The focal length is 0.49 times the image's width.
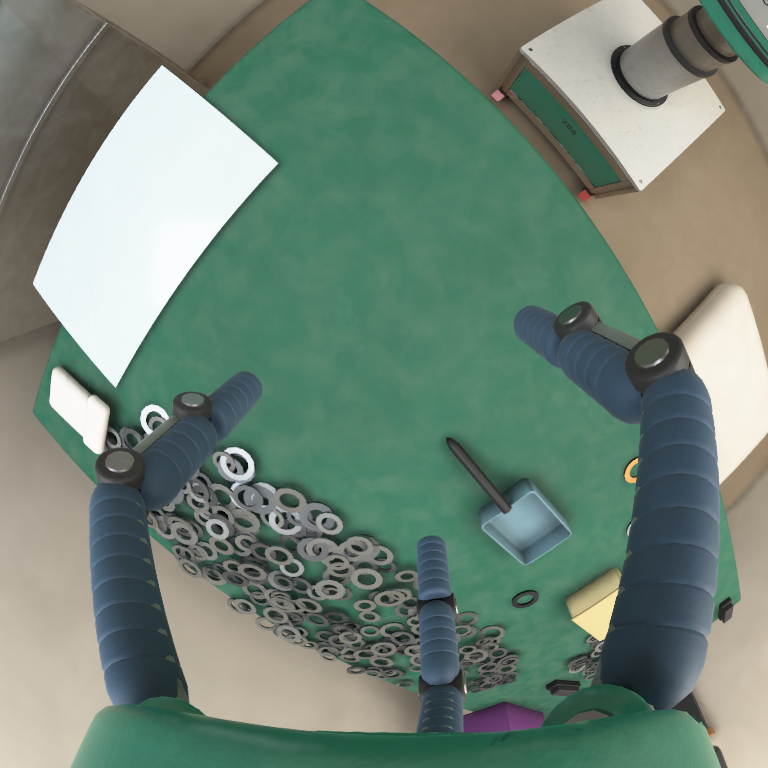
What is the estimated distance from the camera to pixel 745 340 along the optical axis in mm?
972

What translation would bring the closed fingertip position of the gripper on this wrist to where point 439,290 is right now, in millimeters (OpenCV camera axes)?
(60, -135, 283)

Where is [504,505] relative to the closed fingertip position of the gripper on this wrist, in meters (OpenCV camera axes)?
(0.163, 0.152, 0.332)

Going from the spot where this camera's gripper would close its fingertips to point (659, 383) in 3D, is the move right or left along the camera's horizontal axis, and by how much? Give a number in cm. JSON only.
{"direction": "right", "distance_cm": 4.5}

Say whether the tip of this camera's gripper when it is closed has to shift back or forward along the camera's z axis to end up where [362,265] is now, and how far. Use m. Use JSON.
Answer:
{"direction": "forward", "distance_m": 0.276}

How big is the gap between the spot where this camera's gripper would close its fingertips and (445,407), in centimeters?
34.6

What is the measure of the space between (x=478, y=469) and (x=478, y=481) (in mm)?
17

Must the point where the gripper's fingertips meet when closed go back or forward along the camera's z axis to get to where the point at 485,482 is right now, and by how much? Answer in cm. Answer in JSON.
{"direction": "forward", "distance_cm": 33.6}

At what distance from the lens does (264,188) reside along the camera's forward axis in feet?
1.343

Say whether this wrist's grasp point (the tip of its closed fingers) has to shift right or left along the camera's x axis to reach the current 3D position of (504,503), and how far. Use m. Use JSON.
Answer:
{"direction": "right", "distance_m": 0.163}

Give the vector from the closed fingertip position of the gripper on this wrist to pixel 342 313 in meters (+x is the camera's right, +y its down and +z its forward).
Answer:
(-0.060, -0.109, 0.298)

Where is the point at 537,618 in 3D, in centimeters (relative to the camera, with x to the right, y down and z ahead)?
(34.0, 52.0, 67.5)

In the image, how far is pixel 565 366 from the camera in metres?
0.098

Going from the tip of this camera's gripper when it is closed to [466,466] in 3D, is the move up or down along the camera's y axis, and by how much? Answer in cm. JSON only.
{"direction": "down", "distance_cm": 9.4}

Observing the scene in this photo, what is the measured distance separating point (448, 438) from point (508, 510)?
0.453 feet

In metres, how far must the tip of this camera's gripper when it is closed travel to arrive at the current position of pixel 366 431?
0.359

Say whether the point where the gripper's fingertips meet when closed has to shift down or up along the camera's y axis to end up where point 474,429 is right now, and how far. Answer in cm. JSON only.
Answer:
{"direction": "down", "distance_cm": 4.3}

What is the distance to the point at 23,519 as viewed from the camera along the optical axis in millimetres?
647

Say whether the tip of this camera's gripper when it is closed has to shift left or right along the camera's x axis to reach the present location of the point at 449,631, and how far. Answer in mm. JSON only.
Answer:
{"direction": "right", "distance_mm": 19}
